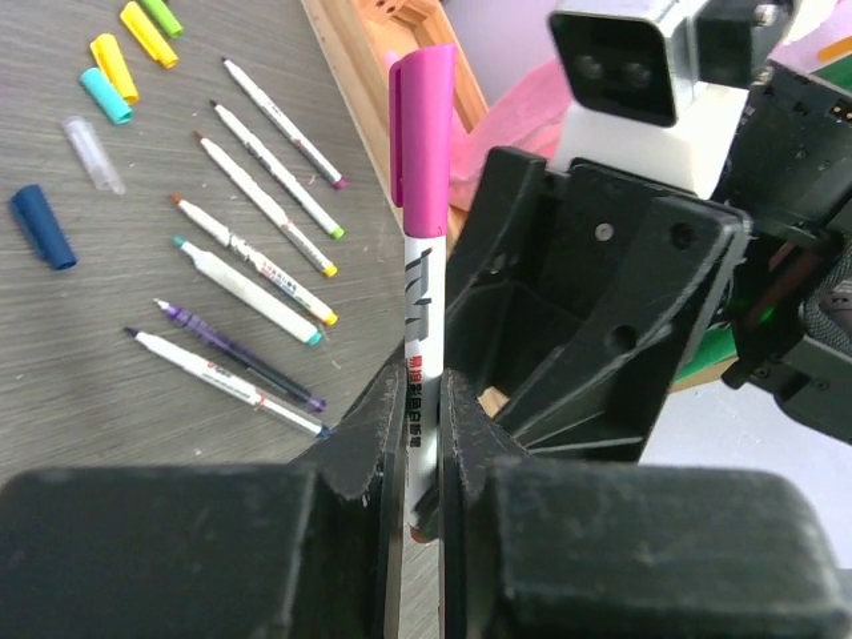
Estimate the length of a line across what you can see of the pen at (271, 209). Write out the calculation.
True size ≈ 13.4 cm
Opposite edges: (196, 132), (333, 273)
Size in pixels = √((333 - 196)² + (273 - 132)²) = 197 px
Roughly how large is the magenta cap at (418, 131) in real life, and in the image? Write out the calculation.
True size ≈ 4.0 cm
Opposite edges: (413, 236), (423, 48)
Size in pixels = √((423 - 413)² + (236 - 48)²) = 188 px
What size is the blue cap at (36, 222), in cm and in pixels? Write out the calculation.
True size ≈ 4.2 cm
Opposite edges: (20, 189), (61, 270)
Size in pixels = √((61 - 20)² + (270 - 189)²) = 91 px
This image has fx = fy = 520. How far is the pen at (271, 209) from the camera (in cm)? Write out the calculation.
Distance from the camera = focal length · true size / size in pixels = 520 · 13.4 / 197 = 35.4 cm
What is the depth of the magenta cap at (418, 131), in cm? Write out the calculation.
Distance from the camera = focal length · true size / size in pixels = 520 · 4.0 / 188 = 11.1 cm
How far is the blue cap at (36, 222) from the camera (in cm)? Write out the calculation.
Distance from the camera = focal length · true size / size in pixels = 520 · 4.2 / 91 = 24.0 cm
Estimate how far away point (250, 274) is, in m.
0.35
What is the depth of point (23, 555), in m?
0.03
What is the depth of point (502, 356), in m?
0.21
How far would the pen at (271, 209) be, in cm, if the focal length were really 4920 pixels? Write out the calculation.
Distance from the camera = focal length · true size / size in pixels = 4920 · 13.4 / 197 = 334.7 cm
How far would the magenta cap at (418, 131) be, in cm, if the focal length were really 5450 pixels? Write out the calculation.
Distance from the camera = focal length · true size / size in pixels = 5450 · 4.0 / 188 = 116.0 cm
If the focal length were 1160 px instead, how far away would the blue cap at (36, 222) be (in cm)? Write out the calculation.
Distance from the camera = focal length · true size / size in pixels = 1160 · 4.2 / 91 = 53.5 cm
